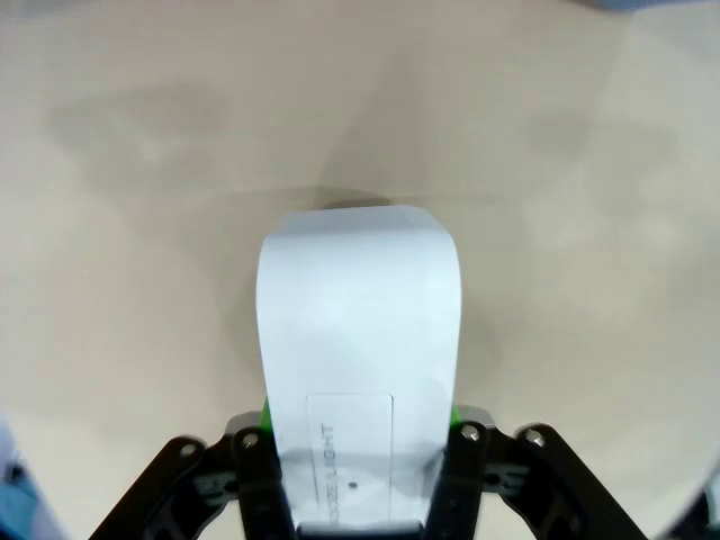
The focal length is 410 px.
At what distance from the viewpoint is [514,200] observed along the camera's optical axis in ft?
0.52

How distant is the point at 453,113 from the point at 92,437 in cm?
25.2

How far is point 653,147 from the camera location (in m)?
0.15

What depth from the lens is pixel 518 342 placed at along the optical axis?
184 mm

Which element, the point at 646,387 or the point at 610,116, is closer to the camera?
the point at 610,116

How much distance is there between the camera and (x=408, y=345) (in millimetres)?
92

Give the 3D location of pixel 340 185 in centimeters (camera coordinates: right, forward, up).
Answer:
(-0.7, 15.3, 3.5)

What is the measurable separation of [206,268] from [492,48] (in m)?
0.15

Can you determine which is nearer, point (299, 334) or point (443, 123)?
point (299, 334)

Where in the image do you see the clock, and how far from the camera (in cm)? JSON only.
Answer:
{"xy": [357, 326], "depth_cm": 9.0}

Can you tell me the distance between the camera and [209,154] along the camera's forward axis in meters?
0.14

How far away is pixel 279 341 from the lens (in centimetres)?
9.1

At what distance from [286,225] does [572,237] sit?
13.2cm

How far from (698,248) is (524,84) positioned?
0.14 metres

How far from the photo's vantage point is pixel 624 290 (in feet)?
0.59

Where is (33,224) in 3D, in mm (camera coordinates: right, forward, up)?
(-154, 147, 24)

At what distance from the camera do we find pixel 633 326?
0.19 m

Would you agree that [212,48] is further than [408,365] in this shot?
Yes
